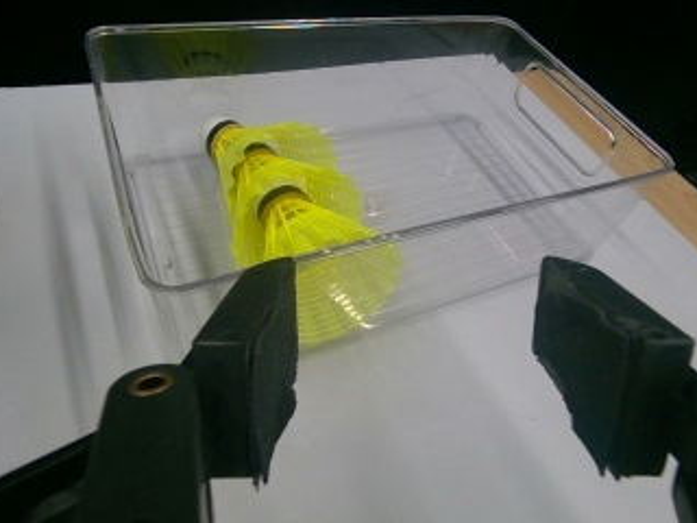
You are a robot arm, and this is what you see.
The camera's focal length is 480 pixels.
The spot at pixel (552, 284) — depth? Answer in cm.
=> Around 9 centimeters
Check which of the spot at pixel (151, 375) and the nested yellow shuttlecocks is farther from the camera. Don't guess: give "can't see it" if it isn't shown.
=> The nested yellow shuttlecocks
